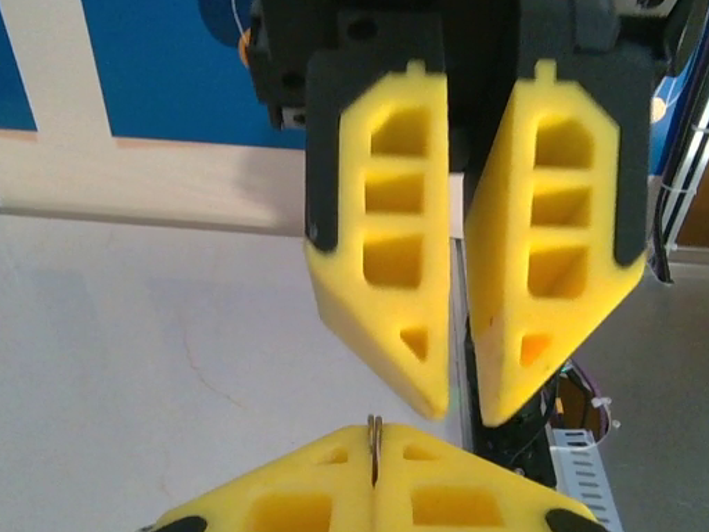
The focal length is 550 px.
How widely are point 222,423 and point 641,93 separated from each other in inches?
19.95

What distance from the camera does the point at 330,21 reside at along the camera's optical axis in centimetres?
11.3

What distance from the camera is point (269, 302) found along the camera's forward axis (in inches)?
26.89

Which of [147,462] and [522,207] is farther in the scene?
[147,462]

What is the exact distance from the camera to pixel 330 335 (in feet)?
2.090

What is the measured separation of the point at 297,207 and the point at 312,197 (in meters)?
0.723

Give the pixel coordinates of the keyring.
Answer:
(374, 432)

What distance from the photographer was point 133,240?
79.2 centimetres

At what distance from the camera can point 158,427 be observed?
1.735ft

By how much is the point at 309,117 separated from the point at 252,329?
1.856ft

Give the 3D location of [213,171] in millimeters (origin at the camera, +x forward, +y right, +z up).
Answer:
(796, -205, 139)

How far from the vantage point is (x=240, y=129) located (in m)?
0.755

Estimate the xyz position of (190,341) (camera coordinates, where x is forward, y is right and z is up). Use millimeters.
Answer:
(625, -186, -86)

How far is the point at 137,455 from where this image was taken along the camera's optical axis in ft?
1.651

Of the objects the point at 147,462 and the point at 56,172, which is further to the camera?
the point at 56,172

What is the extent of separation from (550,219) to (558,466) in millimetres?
464

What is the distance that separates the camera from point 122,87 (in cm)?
74.0

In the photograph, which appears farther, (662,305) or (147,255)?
(147,255)
